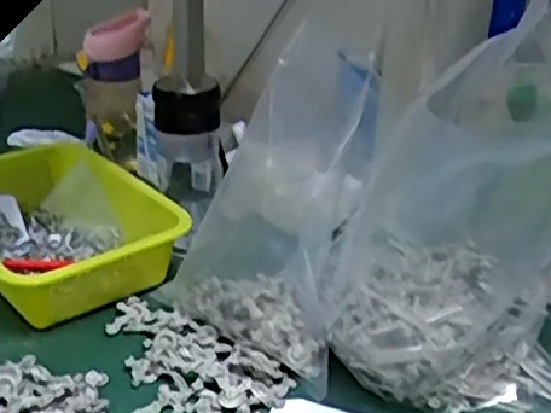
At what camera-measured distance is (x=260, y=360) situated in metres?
0.637

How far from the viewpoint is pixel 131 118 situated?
3.339 ft

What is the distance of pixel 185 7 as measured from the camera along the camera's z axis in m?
1.067

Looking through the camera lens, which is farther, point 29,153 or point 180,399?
point 29,153

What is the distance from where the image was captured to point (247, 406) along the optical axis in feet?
1.965

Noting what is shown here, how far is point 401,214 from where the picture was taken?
87.9 centimetres

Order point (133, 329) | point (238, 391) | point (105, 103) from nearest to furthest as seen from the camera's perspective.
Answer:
point (238, 391) → point (133, 329) → point (105, 103)

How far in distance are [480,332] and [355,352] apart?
0.323 feet

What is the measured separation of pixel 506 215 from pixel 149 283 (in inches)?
13.87

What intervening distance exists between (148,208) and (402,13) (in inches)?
14.15

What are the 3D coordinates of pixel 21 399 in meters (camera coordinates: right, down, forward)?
(-0.190, 0.144, 0.571)

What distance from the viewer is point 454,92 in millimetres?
741

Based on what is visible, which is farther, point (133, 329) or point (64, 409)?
point (133, 329)

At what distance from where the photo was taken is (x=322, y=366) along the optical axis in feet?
2.091

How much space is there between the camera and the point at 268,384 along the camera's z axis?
0.624 metres

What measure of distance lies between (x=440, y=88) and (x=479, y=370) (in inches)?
11.34

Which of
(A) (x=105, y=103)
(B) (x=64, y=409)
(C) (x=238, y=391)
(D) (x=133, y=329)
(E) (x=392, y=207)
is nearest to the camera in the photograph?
(B) (x=64, y=409)

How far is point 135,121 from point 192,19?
171 millimetres

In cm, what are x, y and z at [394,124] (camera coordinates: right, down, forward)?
(13.4, -9.2, 87.5)

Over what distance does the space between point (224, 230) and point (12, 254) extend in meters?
0.231

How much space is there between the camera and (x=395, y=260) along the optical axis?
66.1cm

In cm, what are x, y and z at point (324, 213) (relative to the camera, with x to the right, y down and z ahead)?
(4.7, 0.6, 73.8)

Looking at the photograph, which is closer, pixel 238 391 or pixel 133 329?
pixel 238 391
